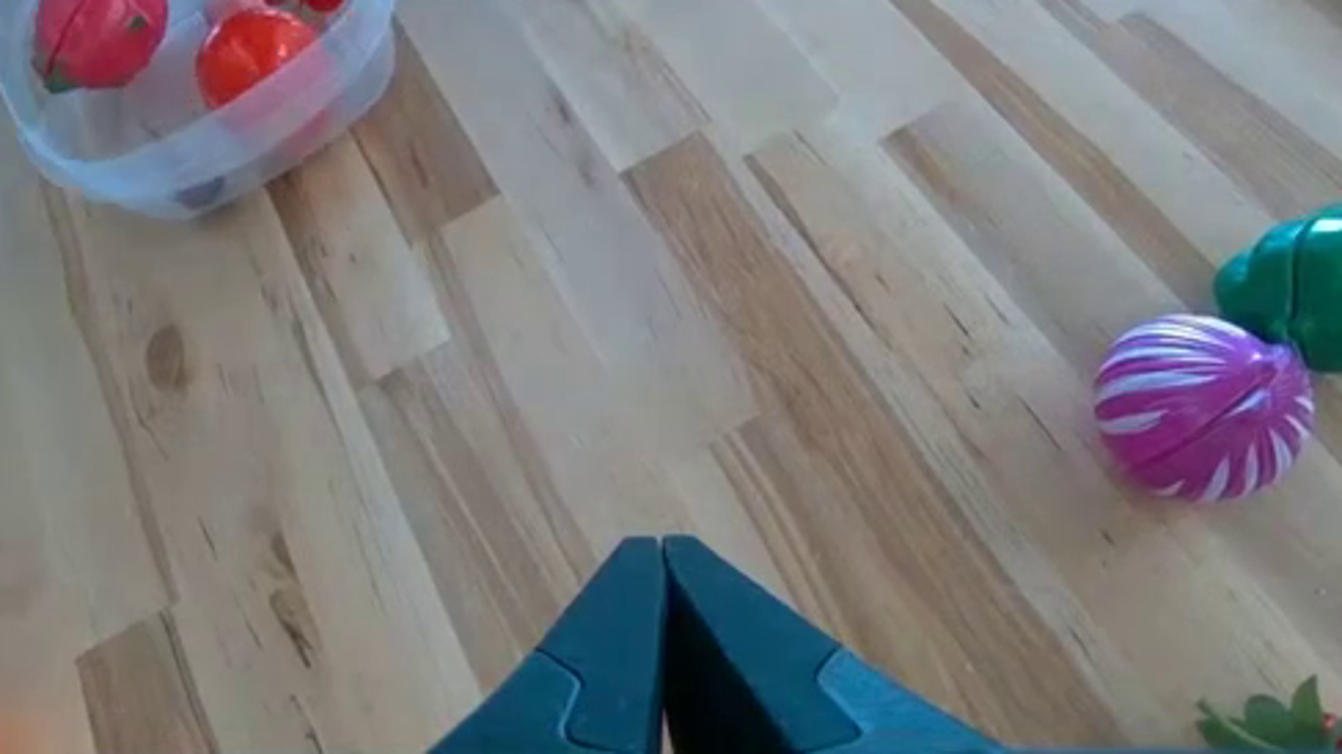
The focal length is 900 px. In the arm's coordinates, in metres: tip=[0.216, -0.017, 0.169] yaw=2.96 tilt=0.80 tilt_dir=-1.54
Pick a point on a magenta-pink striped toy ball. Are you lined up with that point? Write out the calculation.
Magenta-pink striped toy ball: at (1200, 392)
Spot straight below the gripper: (737, 720)
Error right in the image ≈ 0.135 m
Error up in the image ≈ 0.080 m
Image right, in the arm's axes = (cos(yaw), sin(yaw)) = (cos(2.96), sin(2.96)) = (-0.984, 0.181)
Image up, in the arm's axes = (-sin(yaw), cos(yaw)) = (-0.181, -0.984)
Move = error right × image right + error up × image up = 0.135 × (-0.984, 0.181) + 0.080 × (-0.181, -0.984) = (-0.147, -0.054) m
Target = tip + move = (0.216, -0.017) + (-0.147, -0.054) = (0.069, -0.071) m
Length of the move = √((-0.147)² + (-0.054)²) = 0.157 m
Lined up (within 0.02 m)? 0.157 ≥ 0.02, so no
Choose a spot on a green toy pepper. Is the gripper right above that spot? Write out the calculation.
Green toy pepper: at (1321, 290)
Spot straight below the gripper: (737, 720)
Error right in the image ≈ 0.174 m
Error up in the image ≈ 0.109 m
Image right, in the arm's axes = (cos(yaw), sin(yaw)) = (cos(2.96), sin(2.96)) = (-0.984, 0.181)
Image up, in the arm's axes = (-sin(yaw), cos(yaw)) = (-0.181, -0.984)
Move = error right × image right + error up × image up = 0.174 × (-0.984, 0.181) + 0.109 × (-0.181, -0.984) = (-0.191, -0.076) m
Target = tip + move = (0.216, -0.017) + (-0.191, -0.076) = (0.025, -0.093) m
Length of the move = √((-0.191)² + (-0.076)²) = 0.206 m
Lined up (within 0.02 m)? 0.206 ≥ 0.02, so no
